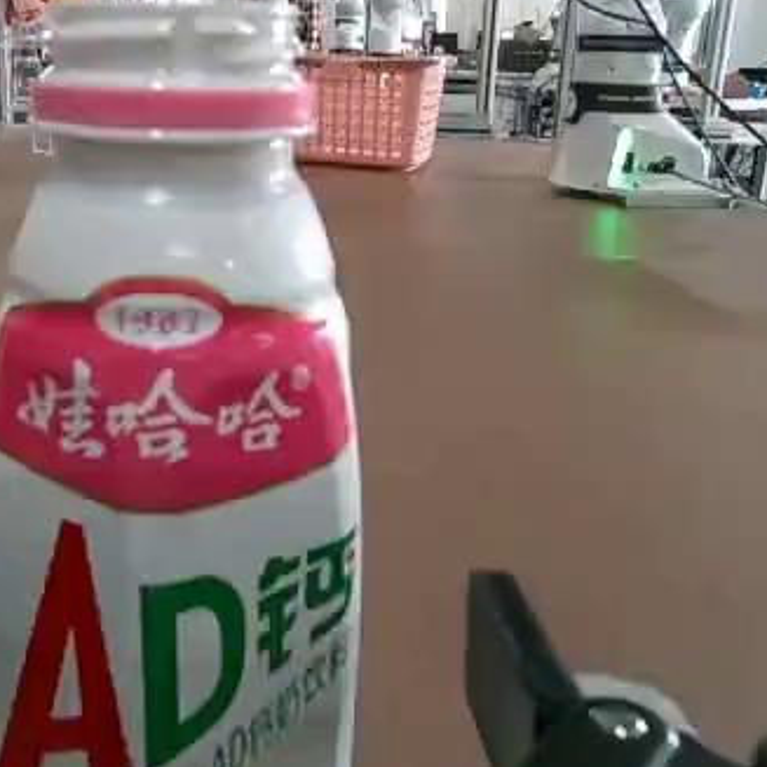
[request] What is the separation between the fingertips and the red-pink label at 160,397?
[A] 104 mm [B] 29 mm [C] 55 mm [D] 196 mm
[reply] C
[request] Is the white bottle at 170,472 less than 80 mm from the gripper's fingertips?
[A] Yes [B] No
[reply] A
